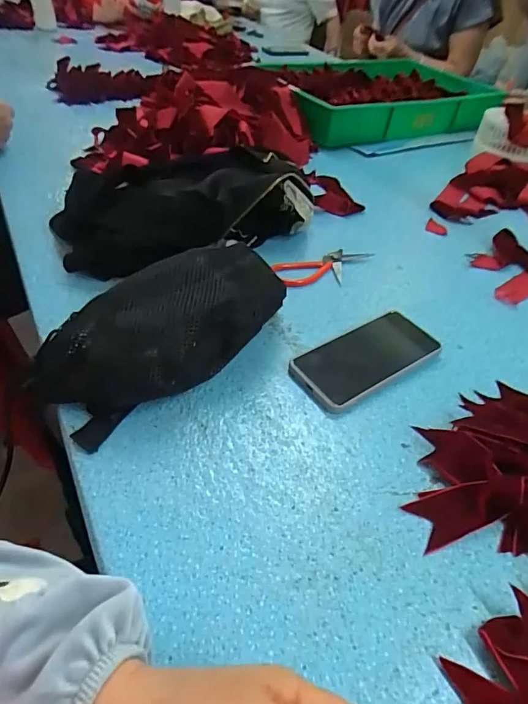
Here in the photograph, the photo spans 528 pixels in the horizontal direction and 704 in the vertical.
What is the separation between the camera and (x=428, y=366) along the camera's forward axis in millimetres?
473

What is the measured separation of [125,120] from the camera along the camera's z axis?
0.773m

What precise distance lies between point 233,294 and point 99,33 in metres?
1.450

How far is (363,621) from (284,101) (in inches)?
34.40

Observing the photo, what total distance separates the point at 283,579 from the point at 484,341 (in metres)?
0.363

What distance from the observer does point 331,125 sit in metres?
0.867

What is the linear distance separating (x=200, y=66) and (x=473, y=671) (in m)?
1.377

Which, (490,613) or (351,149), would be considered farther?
(351,149)

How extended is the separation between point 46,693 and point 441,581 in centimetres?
25.8

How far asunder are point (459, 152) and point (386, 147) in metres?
0.170

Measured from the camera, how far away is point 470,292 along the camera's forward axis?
0.583 metres

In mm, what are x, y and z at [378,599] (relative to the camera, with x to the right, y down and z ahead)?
(80, 173, 308)

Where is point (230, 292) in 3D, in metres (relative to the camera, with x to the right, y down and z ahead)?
(-0.031, -0.056, 0.414)

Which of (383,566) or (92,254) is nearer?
(383,566)

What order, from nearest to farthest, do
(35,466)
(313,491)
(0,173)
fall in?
(313,491)
(0,173)
(35,466)

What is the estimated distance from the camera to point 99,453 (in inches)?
14.59

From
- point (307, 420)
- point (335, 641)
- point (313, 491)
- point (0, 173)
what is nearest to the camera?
point (335, 641)

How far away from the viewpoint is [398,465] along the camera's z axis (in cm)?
38.6

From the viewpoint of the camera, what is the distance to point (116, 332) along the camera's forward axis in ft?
1.267

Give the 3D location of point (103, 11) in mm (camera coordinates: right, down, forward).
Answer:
(-527, -1119, 1449)

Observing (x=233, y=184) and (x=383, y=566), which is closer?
(x=383, y=566)

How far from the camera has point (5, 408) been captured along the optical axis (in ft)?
3.005

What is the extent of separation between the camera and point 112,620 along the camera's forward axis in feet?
0.743
